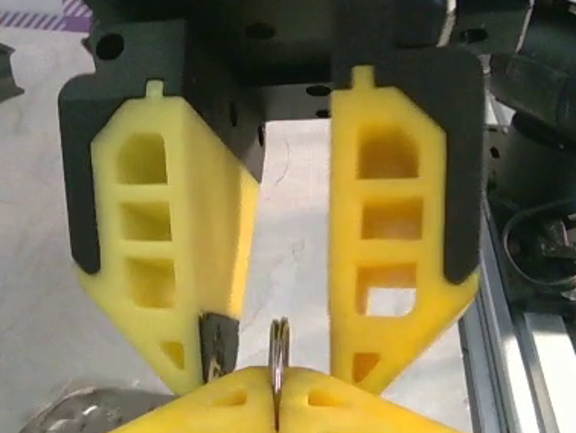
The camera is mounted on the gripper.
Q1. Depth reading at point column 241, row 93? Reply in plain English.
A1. 0.149 m from the camera.

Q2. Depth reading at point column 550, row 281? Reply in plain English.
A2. 0.352 m from the camera.

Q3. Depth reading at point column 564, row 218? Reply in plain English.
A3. 0.387 m from the camera.

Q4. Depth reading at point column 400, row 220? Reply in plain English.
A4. 0.107 m from the camera.

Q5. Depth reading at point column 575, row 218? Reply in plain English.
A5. 0.391 m from the camera.

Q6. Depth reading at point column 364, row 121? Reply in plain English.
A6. 0.102 m from the camera.

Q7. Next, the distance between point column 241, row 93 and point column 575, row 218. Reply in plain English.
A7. They're about 0.314 m apart.

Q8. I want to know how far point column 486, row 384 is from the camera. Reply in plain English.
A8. Somewhere near 0.315 m.

